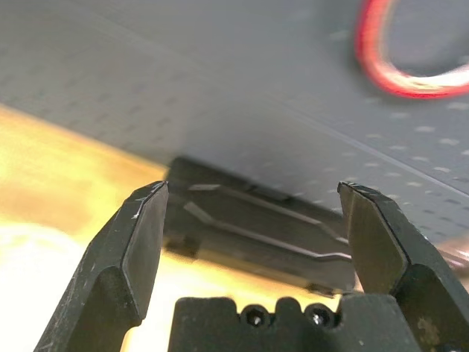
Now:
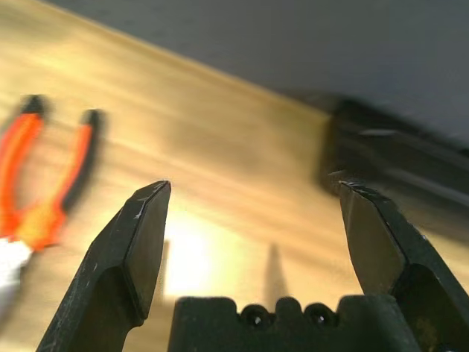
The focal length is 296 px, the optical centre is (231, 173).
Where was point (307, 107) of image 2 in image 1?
[150, 162]
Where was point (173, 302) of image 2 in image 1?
out of view
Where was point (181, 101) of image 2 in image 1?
[11, 159]
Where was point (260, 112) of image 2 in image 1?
[102, 167]
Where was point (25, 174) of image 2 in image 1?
out of view
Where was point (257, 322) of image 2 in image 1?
on the gripper
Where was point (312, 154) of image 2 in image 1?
hidden
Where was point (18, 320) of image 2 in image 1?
out of view
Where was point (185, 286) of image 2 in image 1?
out of view
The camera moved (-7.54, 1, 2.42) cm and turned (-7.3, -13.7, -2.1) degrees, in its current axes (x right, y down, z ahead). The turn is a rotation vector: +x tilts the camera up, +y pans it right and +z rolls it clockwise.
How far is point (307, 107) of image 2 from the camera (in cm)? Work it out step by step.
Same point in image 1: (150, 162)
Lens distortion: small
Corrected for the turn = (150, 162) rotated by (7.3, 13.7, 2.1) degrees = (223, 123)
Parallax in x = 223 − 307 = -84 px
Pixels from centre = 223 − 231 = -8 px
Depth = (focal length × move right − pixels from centre × move ahead) ÷ parallax = (296 × (-7.54) − (-8) × 2.42) ÷ (-84) = (-2231.84 − (-19.36)) ÷ (-84) = -2212.48 ÷ (-84) = 26.3 cm
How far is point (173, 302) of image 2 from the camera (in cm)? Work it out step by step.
Same point in image 1: out of view, so can't triangulate
Depth ≈ 18.4 cm
